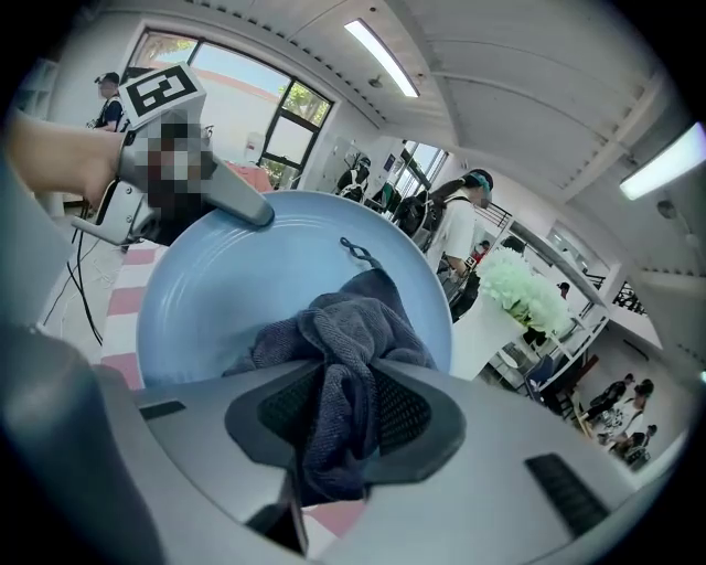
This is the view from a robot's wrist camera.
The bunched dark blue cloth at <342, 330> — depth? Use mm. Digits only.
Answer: 102
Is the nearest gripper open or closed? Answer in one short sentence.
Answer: The gripper is closed on a dark cloth.
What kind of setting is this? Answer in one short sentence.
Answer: It is a bright indoor room with white walls, long ceiling lights and several people in the background.
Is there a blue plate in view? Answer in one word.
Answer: Yes
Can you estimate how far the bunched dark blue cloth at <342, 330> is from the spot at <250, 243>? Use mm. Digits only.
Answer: 117
